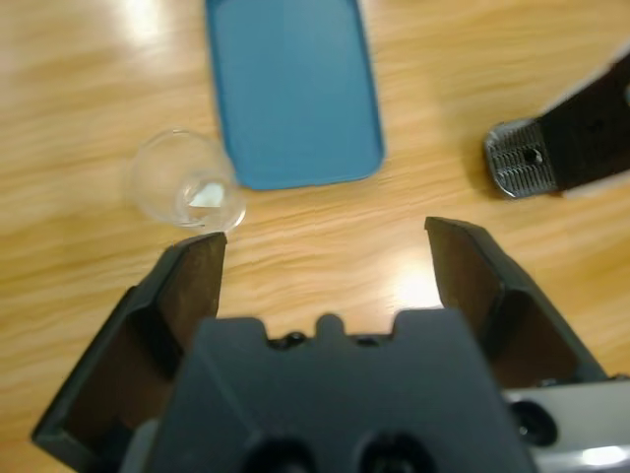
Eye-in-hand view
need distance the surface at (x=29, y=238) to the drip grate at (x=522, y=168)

51.3 cm

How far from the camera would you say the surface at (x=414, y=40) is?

33.9 cm

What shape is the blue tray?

rectangle with rounded corners

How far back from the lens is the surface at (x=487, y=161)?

31.9 cm

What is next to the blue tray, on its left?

a clear cup

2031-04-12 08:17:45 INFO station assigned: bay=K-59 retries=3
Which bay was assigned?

K-59

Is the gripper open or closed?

open

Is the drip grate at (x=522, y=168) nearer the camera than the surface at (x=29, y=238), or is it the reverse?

the surface at (x=29, y=238)

